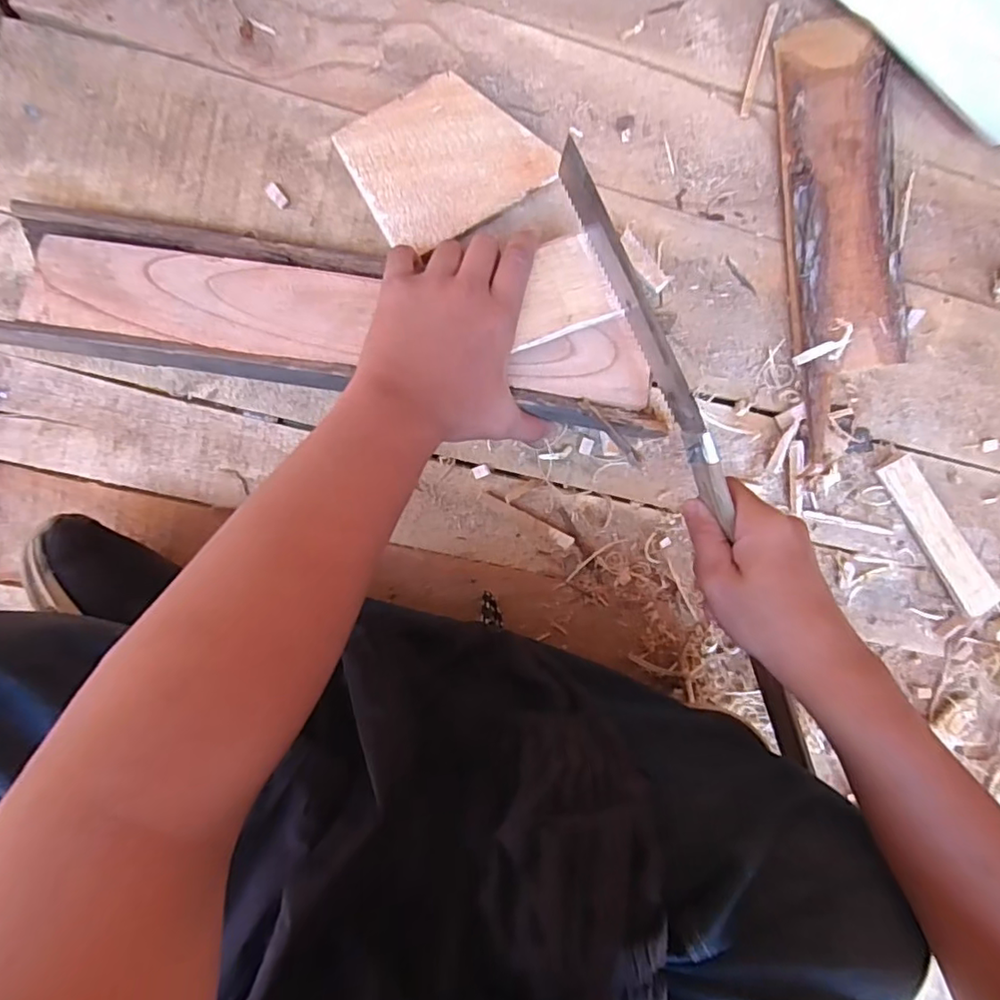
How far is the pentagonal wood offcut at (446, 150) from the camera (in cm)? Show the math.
Endpoints: (387, 242), (554, 149)
Physical size ≈ 13.2 cm
Apparent size = √((554 - 387)² + (242 - 149)²) = 191 px
Focal length ≈ 570 px
Distance from the camera = focal length · physical size / apparent size = 570 · 13.2 / 191 = 39.4 cm
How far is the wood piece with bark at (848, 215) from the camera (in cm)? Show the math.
Endpoints: (797, 25), (822, 464)
Physical size ≈ 32.7 cm
Apparent size = √((822 - 797)² + (464 - 25)²) = 440 px
Distance from the camera = focal length · physical size / apparent size = 570 · 32.7 / 440 = 42.4 cm
